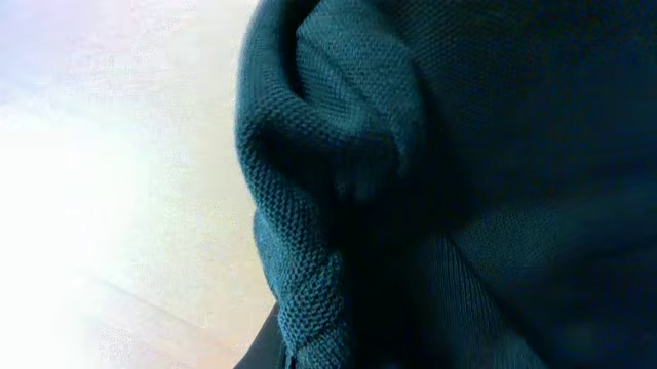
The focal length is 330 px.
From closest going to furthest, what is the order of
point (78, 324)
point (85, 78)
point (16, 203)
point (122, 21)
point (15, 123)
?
point (122, 21) → point (85, 78) → point (15, 123) → point (16, 203) → point (78, 324)

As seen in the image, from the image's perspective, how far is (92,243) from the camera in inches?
15.65

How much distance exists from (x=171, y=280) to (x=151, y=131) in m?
0.186

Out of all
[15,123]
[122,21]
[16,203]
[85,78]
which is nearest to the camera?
[122,21]

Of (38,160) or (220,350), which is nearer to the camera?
(38,160)

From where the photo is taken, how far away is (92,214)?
0.376 metres

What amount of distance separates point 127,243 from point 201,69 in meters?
0.234

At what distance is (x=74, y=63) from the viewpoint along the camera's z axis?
0.301 meters

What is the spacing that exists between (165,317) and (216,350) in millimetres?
78

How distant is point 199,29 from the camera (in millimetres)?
266

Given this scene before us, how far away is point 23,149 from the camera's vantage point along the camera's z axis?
14.01 inches

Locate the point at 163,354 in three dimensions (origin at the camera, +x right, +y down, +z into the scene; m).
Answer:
(-0.224, 0.238, 0.458)

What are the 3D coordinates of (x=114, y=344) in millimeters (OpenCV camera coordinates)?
(-304, 233, 474)

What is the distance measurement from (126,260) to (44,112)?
18.3 cm

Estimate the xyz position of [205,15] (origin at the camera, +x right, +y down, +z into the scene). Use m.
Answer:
(-0.095, -0.133, 0.262)

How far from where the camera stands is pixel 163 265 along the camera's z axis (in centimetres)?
38.7

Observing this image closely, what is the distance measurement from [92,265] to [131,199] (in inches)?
5.36

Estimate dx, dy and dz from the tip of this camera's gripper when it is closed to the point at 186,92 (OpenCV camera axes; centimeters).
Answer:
(-12.0, -11.3, 19.3)

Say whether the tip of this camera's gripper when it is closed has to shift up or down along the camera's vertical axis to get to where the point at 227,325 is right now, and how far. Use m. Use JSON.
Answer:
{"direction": "down", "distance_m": 0.141}

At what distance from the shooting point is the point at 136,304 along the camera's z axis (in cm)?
42.8

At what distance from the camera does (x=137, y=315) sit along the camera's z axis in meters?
0.435

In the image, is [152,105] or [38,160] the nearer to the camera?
[152,105]

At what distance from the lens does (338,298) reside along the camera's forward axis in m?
0.070

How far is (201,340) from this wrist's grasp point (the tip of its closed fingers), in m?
0.409

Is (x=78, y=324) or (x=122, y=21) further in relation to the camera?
(x=78, y=324)
